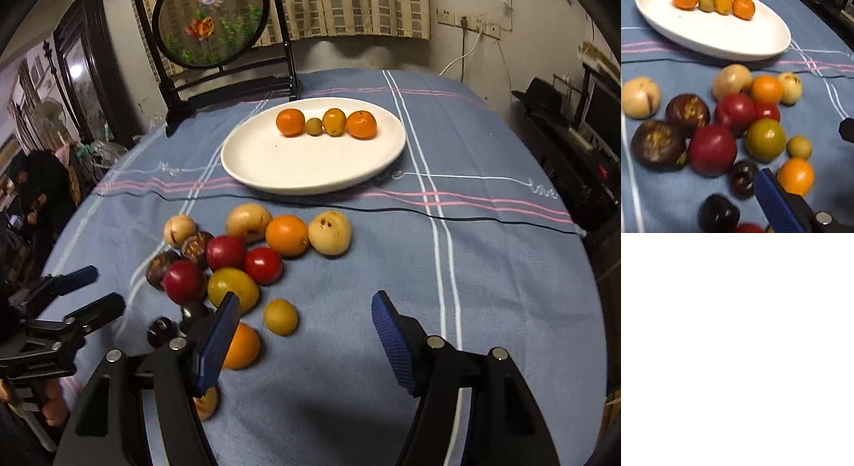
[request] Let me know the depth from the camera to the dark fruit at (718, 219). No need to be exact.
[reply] approximately 147mm
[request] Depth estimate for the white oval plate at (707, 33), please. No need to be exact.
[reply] approximately 323mm
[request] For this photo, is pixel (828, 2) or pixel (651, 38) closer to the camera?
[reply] pixel (651, 38)
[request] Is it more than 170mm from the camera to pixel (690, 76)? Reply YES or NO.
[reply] YES
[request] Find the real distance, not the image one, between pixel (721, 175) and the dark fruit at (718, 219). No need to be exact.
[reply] approximately 50mm
